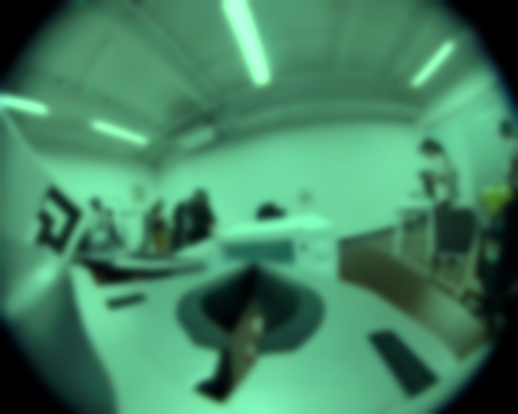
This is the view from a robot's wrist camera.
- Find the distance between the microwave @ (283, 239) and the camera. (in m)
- I'd say 0.40 metres.
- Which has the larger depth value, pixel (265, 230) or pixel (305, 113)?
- Pixel (305, 113) lies farther out.
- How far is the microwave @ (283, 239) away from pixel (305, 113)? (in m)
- approx 2.56 metres
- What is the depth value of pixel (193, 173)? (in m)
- It's 3.00 metres away.
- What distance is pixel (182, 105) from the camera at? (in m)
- Around 1.94 metres.
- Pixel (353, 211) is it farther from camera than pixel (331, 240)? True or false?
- true
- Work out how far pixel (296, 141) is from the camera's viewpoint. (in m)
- The camera is 2.38 metres from pixel (296, 141).
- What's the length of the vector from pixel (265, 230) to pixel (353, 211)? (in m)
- I'd say 2.55 metres.
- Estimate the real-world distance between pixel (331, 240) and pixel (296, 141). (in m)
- Close to 2.56 metres.
